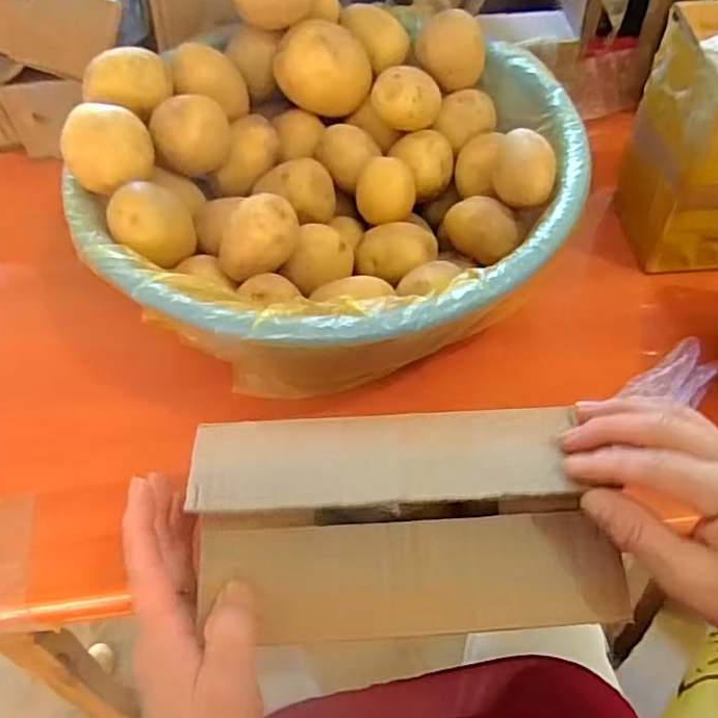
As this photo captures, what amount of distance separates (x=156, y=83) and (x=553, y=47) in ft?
1.084

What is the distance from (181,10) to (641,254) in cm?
41.7

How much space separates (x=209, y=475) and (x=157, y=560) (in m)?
0.045

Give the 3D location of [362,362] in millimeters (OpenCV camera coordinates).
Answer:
(3, 5, 417)

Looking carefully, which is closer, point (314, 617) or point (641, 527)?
point (641, 527)

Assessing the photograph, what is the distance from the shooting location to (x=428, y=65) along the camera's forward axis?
0.493 metres

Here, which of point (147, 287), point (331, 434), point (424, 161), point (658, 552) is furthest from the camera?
point (424, 161)

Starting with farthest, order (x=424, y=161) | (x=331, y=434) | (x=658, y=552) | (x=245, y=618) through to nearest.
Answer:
(x=424, y=161) > (x=331, y=434) > (x=245, y=618) > (x=658, y=552)

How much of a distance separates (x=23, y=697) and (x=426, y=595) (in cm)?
95.3

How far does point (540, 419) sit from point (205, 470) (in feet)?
0.561

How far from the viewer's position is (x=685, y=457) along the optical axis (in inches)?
10.29

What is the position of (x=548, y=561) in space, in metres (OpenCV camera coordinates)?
(0.096, 0.103, 0.305)

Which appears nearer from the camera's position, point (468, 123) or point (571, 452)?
point (571, 452)

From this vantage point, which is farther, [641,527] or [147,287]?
[147,287]

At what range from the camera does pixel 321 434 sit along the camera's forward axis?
0.324 meters

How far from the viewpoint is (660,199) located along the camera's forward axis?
0.466 meters

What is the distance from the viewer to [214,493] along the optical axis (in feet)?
0.982

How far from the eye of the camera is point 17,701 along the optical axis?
962 millimetres

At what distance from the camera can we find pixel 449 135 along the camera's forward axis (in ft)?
1.603

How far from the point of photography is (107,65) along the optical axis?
0.427 m

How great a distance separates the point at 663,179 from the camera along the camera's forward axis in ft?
1.510

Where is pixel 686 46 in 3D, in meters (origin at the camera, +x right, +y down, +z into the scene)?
(0.217, -0.203, 0.431)
